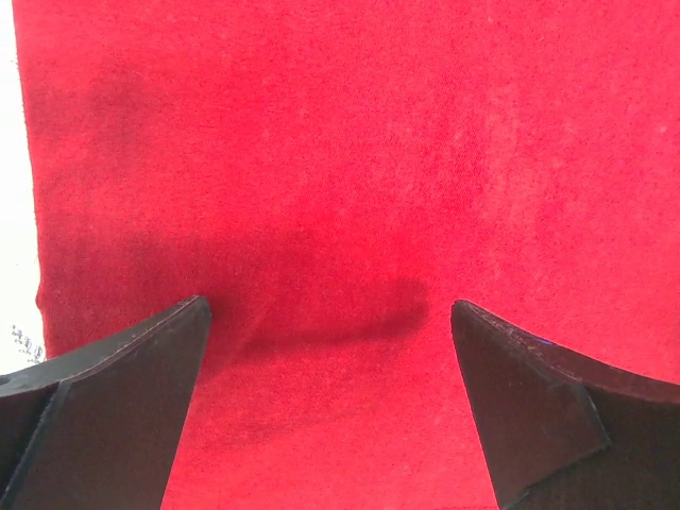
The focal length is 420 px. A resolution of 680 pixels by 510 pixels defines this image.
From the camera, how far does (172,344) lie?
12.0 centimetres

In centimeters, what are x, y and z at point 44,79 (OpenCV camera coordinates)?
(-8.1, -5.0, 11.5)

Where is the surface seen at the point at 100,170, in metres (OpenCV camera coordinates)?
(-0.071, -0.027, 0.126)

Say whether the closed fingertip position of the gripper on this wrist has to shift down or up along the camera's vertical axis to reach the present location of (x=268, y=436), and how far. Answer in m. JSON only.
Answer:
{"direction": "down", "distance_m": 0.057}

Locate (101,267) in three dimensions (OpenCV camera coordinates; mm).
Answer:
(-76, 3, 137)

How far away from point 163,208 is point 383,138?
75 mm

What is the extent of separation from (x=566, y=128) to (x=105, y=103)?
15.3cm

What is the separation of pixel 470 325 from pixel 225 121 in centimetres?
9.9

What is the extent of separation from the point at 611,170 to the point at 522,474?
0.123 meters

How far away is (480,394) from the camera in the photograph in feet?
0.398

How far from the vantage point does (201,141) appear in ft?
0.421

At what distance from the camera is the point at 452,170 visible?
147mm

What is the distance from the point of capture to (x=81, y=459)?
0.250 ft

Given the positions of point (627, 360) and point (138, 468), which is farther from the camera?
point (627, 360)

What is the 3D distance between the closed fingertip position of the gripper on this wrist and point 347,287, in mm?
13

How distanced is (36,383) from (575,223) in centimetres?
17.9

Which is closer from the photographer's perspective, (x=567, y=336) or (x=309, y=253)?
(x=309, y=253)

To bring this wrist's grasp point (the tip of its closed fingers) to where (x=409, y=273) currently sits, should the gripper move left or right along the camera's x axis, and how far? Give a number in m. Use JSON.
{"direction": "right", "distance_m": 0.031}

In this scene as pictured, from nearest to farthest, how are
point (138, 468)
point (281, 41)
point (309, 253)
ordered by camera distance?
point (138, 468) < point (281, 41) < point (309, 253)

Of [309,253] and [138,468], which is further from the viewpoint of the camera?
[309,253]

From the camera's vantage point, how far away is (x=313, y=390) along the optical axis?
0.558 ft

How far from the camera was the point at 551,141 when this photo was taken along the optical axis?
15.0 cm

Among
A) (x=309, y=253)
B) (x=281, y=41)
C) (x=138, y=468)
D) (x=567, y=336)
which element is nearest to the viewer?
(x=138, y=468)

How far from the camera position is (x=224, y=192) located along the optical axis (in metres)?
0.136

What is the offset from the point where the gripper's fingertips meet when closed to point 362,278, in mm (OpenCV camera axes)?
(13, -10, 7)

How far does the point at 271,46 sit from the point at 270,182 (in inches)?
1.59

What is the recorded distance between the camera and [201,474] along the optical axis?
176 mm
